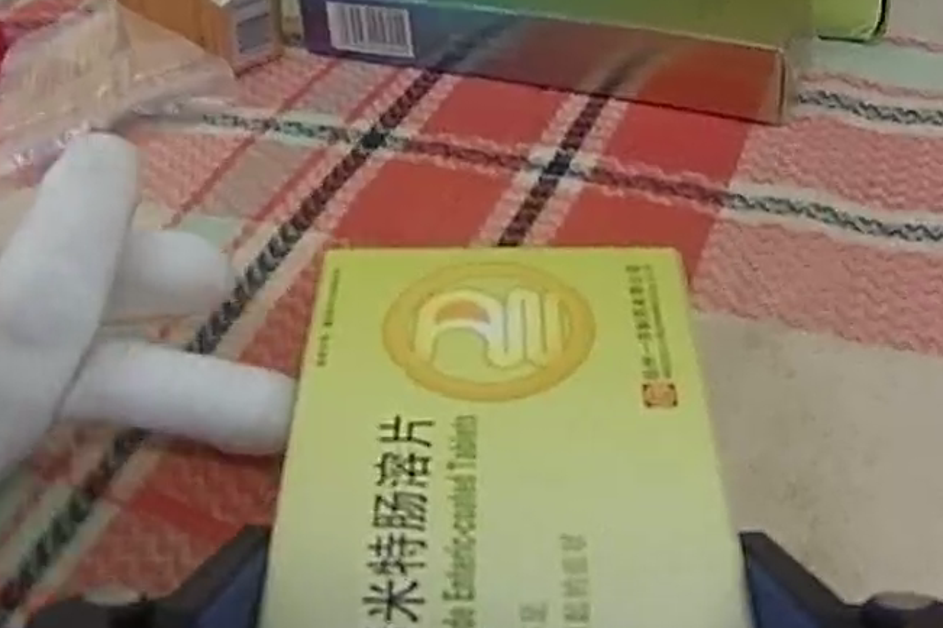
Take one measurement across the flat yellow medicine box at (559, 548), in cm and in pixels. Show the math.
Actual span ≈ 5.8 cm
Edges: (270, 552), (738, 547)
Span in the image = √((738 - 270)² + (552 - 547)²) = 468 px
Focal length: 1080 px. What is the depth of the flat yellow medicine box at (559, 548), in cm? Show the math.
Depth = focal length × actual span / span in the image = 1080 × 5.8 / 468 = 13.4 cm
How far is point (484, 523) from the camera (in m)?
0.133
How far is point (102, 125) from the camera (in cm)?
28.8
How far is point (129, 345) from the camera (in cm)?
18.8
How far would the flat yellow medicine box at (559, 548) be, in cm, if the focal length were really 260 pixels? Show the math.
Depth = focal length × actual span / span in the image = 260 × 5.8 / 468 = 3.2 cm
